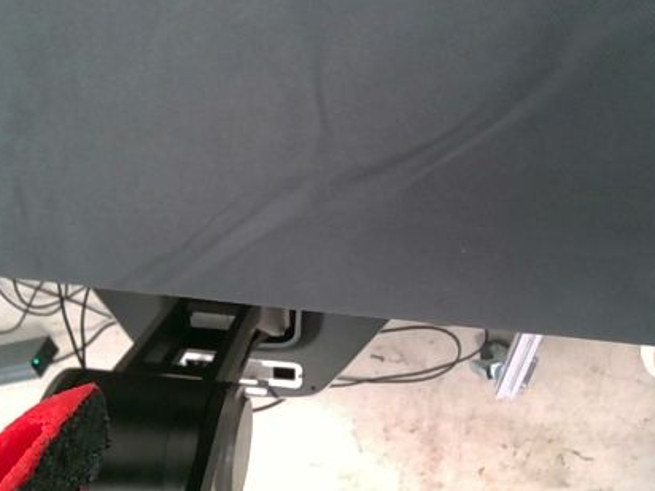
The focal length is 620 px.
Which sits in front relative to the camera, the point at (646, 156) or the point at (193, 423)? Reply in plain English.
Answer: That would be the point at (646, 156).
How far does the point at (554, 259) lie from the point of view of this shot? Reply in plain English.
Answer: Maybe 24.3cm.
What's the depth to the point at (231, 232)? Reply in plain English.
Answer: Somewhere near 24.9cm.
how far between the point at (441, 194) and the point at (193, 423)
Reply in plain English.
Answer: roughly 39.1cm
